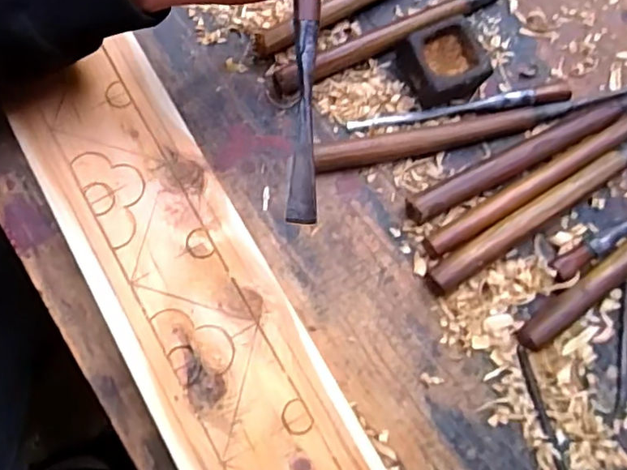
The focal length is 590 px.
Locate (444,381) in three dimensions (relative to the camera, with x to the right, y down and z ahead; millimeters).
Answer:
(77, 87, 380)

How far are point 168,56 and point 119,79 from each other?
5.1 cm

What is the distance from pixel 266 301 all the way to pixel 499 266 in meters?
0.153

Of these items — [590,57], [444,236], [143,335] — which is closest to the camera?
[143,335]

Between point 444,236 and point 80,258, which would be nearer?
point 80,258

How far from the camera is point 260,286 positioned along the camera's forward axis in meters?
0.350

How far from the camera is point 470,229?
0.390 metres

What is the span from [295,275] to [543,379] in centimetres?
15.9

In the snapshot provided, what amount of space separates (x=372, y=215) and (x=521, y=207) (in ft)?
0.299

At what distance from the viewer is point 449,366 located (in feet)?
1.255

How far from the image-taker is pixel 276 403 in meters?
0.338

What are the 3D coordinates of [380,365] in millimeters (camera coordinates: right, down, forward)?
(39, 79, 378)

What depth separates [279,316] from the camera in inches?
13.72

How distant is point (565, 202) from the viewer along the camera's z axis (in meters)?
0.399

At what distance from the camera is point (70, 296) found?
0.362 metres

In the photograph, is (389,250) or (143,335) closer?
(143,335)

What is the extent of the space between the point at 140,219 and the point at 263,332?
0.099m

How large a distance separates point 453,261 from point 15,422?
12.80 inches

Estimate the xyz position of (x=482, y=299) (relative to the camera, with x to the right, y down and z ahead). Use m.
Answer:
(0.103, 0.039, 0.390)

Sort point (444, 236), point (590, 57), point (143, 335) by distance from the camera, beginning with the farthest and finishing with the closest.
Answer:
point (590, 57) > point (444, 236) > point (143, 335)

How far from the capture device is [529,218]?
15.33 inches

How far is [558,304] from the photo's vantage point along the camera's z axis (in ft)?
1.283
